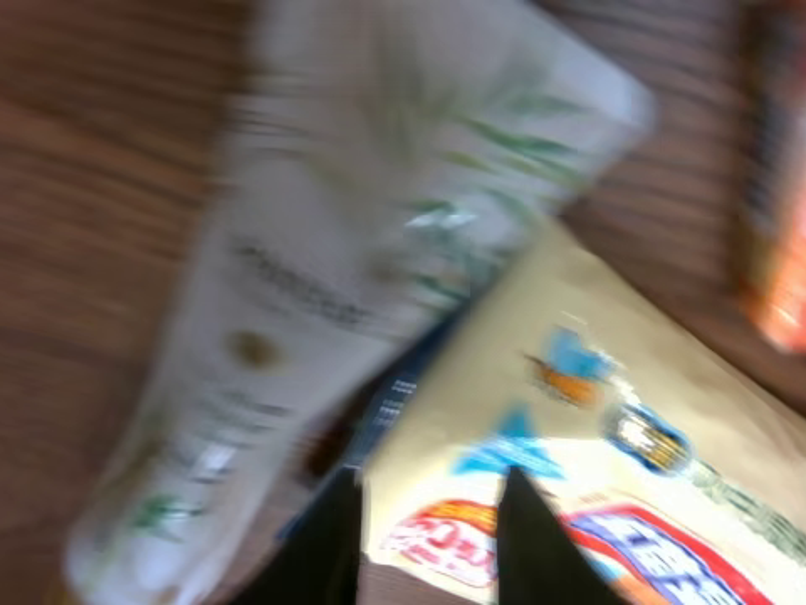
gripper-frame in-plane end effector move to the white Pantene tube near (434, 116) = right: 4mm and up: 58mm
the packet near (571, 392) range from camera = 134mm
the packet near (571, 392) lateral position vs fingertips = right: 39mm
